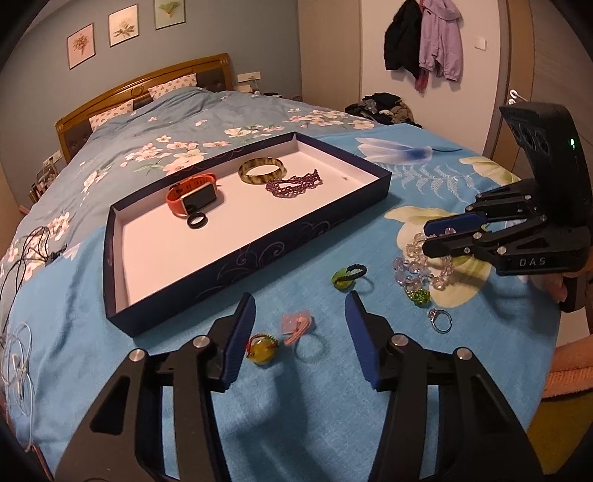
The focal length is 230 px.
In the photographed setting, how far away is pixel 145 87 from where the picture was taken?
1.308 meters

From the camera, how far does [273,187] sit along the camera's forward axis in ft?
0.880

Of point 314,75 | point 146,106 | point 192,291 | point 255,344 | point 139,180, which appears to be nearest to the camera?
point 255,344

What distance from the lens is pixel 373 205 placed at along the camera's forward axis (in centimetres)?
23.9

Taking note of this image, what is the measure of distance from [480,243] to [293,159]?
27.4 centimetres

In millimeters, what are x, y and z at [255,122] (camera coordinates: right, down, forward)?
(-182, -489, 856)

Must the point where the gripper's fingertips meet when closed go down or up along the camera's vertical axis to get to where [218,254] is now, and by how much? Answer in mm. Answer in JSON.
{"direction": "up", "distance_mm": 21}

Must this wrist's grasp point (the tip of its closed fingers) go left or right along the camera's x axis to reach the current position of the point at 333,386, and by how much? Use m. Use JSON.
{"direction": "right", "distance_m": 0.020}

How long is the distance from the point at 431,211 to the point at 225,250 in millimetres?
223

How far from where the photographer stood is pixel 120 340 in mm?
127

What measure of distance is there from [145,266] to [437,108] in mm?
1797

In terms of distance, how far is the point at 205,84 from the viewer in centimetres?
158.3

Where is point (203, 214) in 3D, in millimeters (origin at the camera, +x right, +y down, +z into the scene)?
(-104, -27, 231)

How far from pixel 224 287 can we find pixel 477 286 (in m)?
0.215

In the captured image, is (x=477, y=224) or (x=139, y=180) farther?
(x=139, y=180)

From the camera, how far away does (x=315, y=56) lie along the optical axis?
5.988ft

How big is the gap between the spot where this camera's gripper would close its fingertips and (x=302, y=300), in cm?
3.1

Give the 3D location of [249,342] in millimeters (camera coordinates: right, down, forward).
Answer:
(-32, 67, 136)

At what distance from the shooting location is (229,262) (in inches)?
6.13

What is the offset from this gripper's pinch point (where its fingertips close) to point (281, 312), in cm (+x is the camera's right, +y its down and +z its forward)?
(-1.2, 1.7, 2.3)

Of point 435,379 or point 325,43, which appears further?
point 325,43

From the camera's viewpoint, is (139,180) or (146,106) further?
(146,106)

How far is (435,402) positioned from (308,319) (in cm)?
10.6

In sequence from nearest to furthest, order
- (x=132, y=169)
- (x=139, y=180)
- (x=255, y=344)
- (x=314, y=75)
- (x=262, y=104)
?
(x=255, y=344) → (x=139, y=180) → (x=132, y=169) → (x=262, y=104) → (x=314, y=75)

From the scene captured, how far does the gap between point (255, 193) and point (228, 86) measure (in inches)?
84.75

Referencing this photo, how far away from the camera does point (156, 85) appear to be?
1.355 metres

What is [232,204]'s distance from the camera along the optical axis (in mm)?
248
